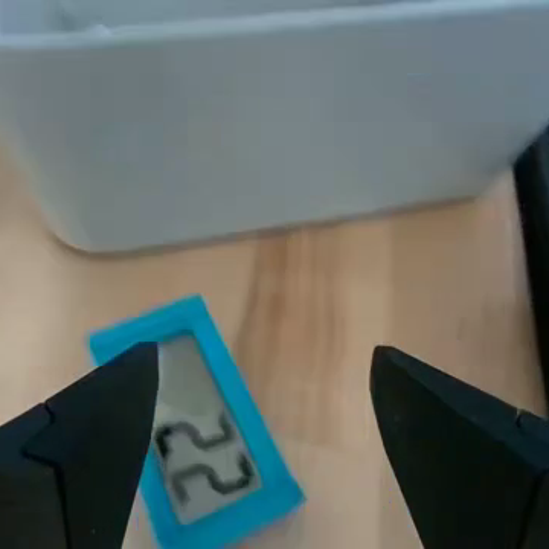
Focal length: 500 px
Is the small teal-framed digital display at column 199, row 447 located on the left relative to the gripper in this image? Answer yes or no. Yes.
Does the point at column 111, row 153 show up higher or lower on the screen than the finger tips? Higher.
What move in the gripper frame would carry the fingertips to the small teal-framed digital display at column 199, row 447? Left: 0.015 m / down: 0.026 m / forward: 0.005 m.
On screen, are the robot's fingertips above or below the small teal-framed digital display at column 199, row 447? Above.
